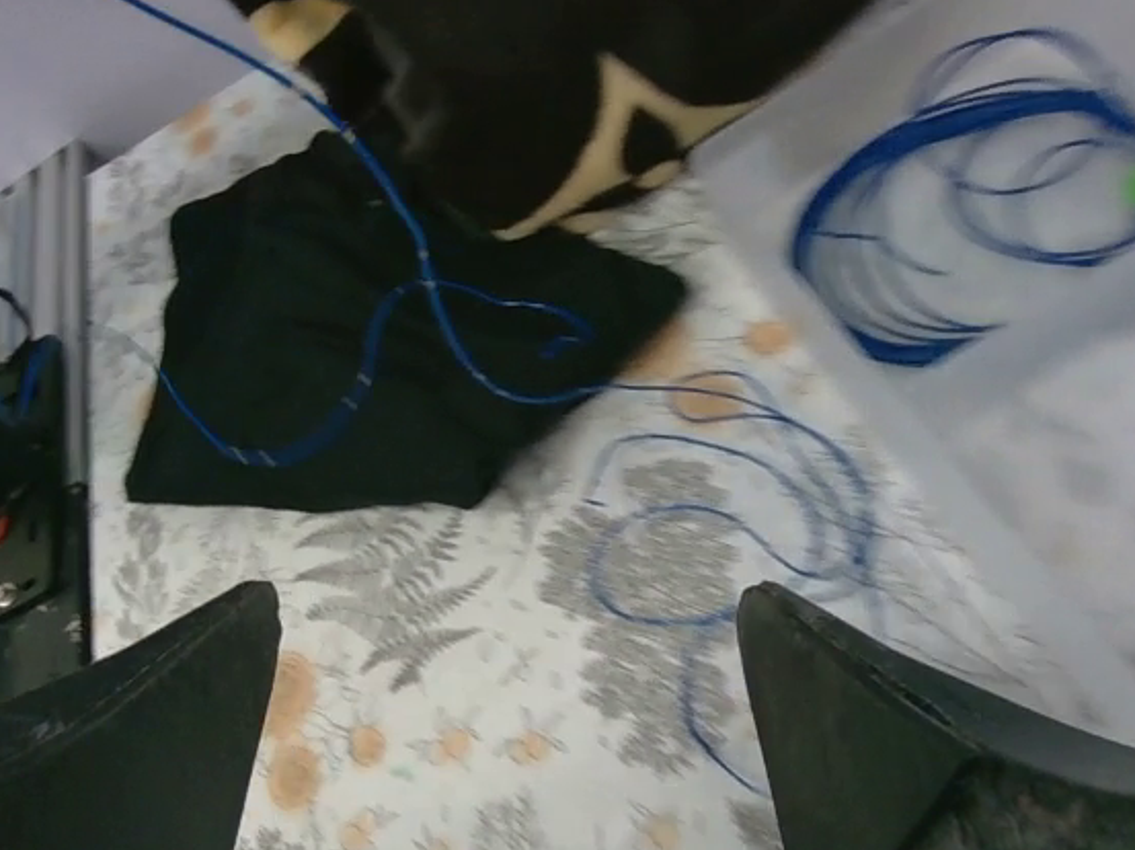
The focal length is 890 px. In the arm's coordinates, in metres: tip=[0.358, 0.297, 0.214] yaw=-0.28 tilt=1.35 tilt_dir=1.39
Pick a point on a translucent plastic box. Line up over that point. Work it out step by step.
Translucent plastic box: pixel (1129, 442)
Where the gripper would land: (751, 776)
Offset right in the picture ≈ 0.148 m
Offset up in the picture ≈ 0.107 m
Picture right, in the arm's axes = (cos(yaw), sin(yaw)) = (cos(-0.28), sin(-0.28)) = (0.961, -0.276)
Picture up, in the arm's axes = (-sin(yaw), cos(yaw)) = (0.276, 0.961)
Move = offset right · picture right + offset up · picture up = 0.148 · (0.961, -0.276) + 0.107 · (0.276, 0.961) = (0.172, 0.062) m
New position = tip + move = (0.358, 0.297) + (0.172, 0.062) = (0.530, 0.359) m
Length of the move = √(0.172² + 0.062²) = 0.183 m
Lined up before moving (within 0.02 m)? 0.183 ≥ 0.02, so no
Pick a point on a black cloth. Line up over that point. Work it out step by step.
Black cloth: pixel (290, 245)
Where the gripper would land: (751, 776)
Offset right in the picture ≈ -0.209 m
Offset up in the picture ≈ 0.288 m
Picture right, in the arm's axes = (cos(yaw), sin(yaw)) = (cos(-0.28), sin(-0.28)) = (0.961, -0.276)
Picture up, in the arm's axes = (-sin(yaw), cos(yaw)) = (0.276, 0.961)
Move = offset right · picture right + offset up · picture up = -0.209 · (0.961, -0.276) + 0.288 · (0.276, 0.961) = (-0.121, 0.334) m
New position = tip + move = (0.358, 0.297) + (-0.121, 0.334) = (0.237, 0.631) m
Length of the move = √((-0.121)² + 0.334²) = 0.355 m
Lined up before moving (within 0.02 m)? 0.355 ≥ 0.02, so no
